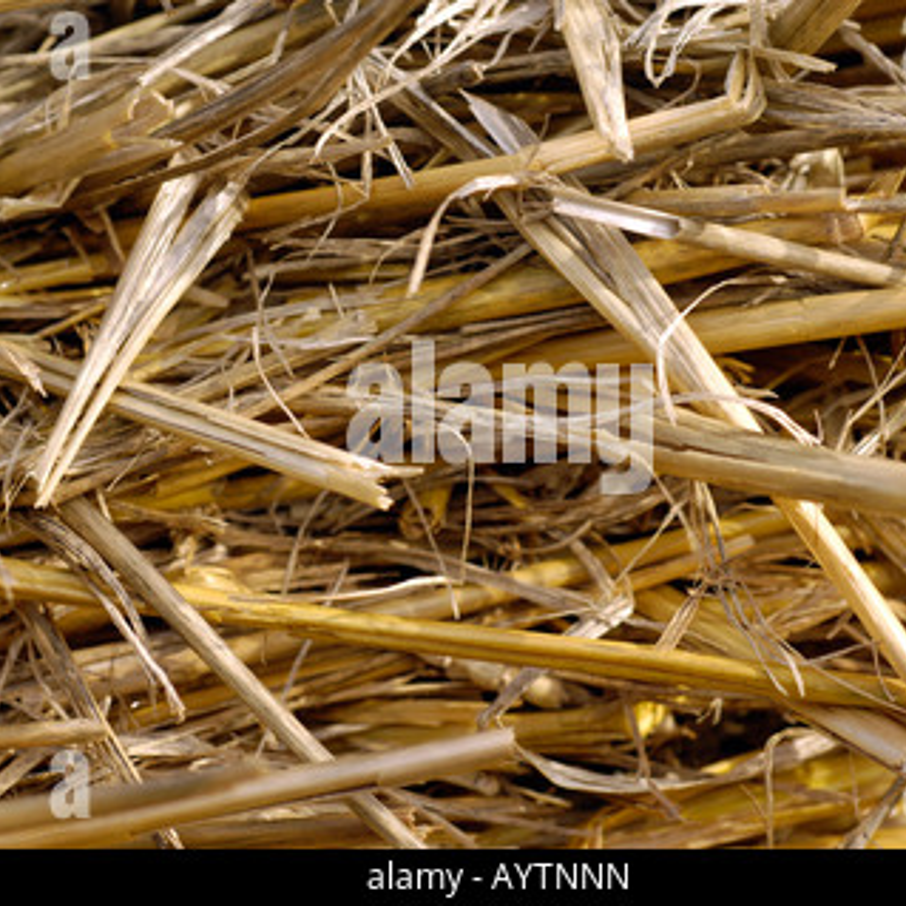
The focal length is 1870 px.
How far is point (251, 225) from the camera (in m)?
0.232
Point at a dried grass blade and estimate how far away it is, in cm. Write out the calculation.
Pixel: (140, 310)
Endpoints: (38, 504), (228, 183)
Span in the image = sqrt((228 - 38)**2 + (504 - 183)**2) = 373 px
True span ~ 4.4 cm
Depth = focal length * true span / span in the image = 1870 * 4.4 / 373 = 22.1 cm
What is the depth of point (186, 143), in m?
0.221
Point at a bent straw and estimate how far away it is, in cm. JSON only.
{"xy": [808, 518], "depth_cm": 20.9}
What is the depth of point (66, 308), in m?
0.230
